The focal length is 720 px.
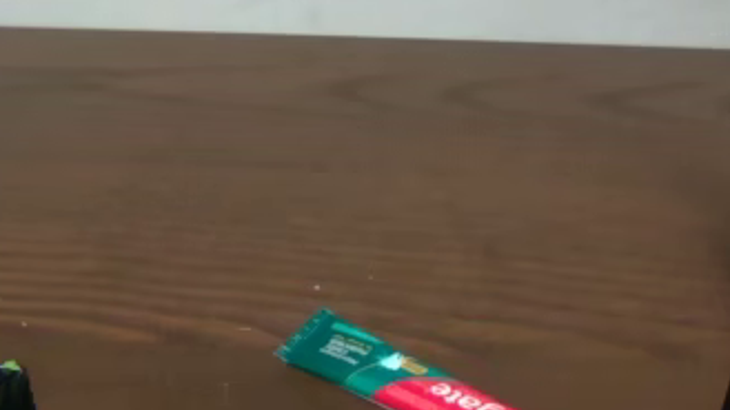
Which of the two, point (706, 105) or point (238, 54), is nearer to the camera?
point (706, 105)

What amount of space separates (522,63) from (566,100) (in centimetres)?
6.5

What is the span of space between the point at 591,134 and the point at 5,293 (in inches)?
14.39

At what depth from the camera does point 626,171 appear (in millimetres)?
449

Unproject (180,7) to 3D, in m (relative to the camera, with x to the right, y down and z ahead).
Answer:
(-0.155, -0.167, 0.598)

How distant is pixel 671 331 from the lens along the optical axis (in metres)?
0.34

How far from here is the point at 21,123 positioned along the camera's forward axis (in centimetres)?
48.1

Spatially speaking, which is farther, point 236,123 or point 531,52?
point 531,52

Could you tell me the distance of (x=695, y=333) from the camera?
34.0cm

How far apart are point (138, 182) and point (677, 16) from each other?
0.45m

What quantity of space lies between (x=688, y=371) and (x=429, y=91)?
278 mm

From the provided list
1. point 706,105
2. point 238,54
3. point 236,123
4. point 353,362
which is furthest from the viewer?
point 238,54

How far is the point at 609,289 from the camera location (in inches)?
14.26

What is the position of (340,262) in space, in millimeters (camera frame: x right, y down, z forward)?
(-12, 29, 375)

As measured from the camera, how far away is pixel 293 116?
0.50m

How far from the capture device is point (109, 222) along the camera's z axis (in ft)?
1.30

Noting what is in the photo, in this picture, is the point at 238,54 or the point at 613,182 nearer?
the point at 613,182

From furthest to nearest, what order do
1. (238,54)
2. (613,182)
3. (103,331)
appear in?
1. (238,54)
2. (613,182)
3. (103,331)

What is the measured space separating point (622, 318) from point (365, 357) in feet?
0.42

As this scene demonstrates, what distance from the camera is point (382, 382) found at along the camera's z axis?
29.6 cm

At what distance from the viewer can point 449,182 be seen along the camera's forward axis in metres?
0.44

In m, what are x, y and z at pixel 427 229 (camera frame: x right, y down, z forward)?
(0.034, 0.013, 0.399)

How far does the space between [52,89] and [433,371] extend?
372 millimetres
